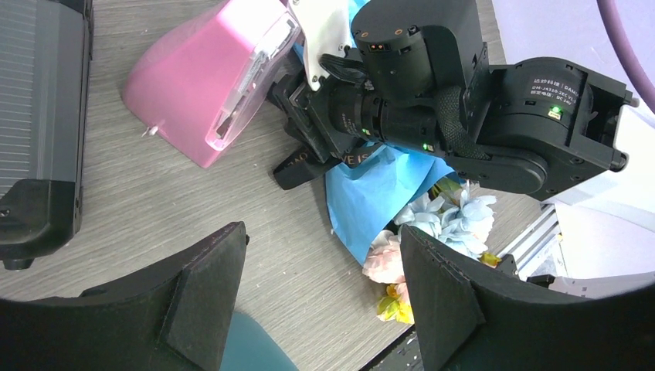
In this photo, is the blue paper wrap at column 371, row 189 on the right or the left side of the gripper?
Right
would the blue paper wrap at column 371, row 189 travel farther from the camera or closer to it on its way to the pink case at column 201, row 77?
Closer
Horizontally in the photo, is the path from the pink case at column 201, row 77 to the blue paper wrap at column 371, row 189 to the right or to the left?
Right
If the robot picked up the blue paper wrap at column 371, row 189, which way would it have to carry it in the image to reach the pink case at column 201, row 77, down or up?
Up
